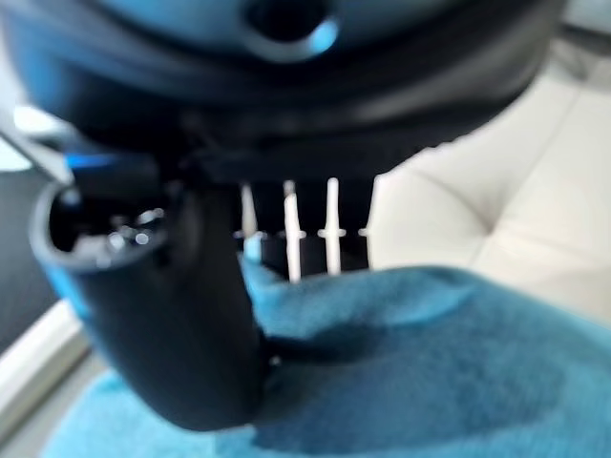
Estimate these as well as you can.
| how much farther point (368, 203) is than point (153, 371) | 5.6 cm |
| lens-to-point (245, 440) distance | 8.6 cm |
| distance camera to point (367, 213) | 12.7 cm |
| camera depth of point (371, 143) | 5.6 cm |
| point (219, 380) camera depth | 7.5 cm |
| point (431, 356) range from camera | 8.8 cm |
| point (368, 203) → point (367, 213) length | 0.5 cm |
